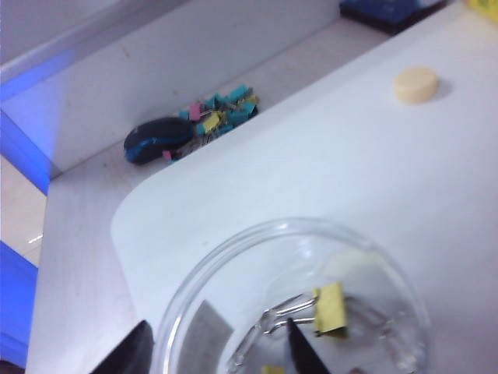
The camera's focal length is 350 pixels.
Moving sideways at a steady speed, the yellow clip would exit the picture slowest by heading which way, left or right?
Left
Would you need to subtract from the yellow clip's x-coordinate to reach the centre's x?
Yes
